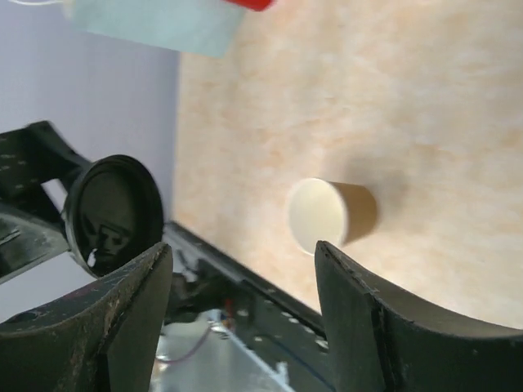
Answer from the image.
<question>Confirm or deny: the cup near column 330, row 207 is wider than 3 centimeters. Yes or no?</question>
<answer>Yes.</answer>
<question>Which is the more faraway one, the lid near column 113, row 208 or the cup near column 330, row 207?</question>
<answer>The cup.</answer>
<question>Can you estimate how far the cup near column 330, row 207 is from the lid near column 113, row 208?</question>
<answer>About 0.220 meters.</answer>
